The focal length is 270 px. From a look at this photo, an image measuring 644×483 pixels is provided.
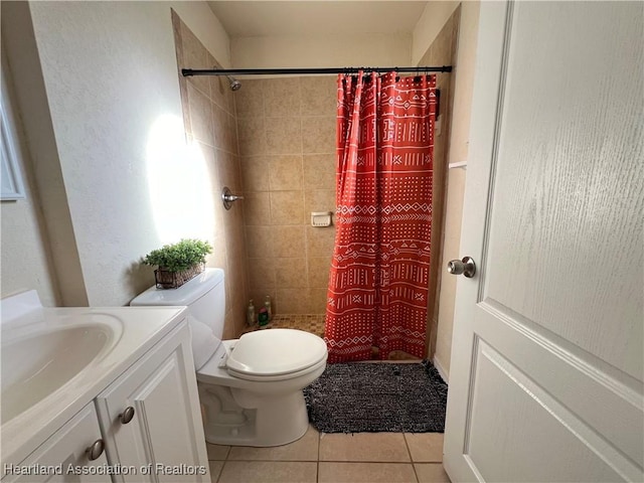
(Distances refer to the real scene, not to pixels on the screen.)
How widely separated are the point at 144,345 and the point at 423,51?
2.22m

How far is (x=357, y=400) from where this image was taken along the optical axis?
1.50 m

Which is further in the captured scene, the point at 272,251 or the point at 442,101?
the point at 272,251

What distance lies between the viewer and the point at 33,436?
1.25 ft

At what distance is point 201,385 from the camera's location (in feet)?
4.04

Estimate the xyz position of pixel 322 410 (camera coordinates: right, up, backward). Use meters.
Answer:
(0.00, -0.90, -1.44)

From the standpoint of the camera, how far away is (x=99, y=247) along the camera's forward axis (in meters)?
0.87

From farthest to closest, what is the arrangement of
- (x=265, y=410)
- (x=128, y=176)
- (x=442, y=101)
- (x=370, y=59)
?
(x=370, y=59), (x=442, y=101), (x=265, y=410), (x=128, y=176)

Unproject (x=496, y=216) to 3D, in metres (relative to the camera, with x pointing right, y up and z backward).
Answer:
(0.47, 0.07, -0.72)

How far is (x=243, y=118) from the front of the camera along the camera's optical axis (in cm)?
218

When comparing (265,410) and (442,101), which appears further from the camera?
(442,101)

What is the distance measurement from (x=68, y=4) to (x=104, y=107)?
0.27m

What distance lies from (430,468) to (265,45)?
2764 mm

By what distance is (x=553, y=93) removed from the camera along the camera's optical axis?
544 millimetres

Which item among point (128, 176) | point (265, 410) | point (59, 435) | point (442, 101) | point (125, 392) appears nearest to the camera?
point (59, 435)

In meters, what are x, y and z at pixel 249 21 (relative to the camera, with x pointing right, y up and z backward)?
(-0.50, 1.52, -1.86)

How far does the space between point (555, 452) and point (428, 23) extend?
2172 millimetres

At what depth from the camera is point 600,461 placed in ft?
1.59

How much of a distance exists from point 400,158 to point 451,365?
112 cm

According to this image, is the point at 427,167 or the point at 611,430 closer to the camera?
the point at 611,430

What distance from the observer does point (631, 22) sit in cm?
42

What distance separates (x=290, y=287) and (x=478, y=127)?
6.49 ft

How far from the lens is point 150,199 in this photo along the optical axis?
1127 mm
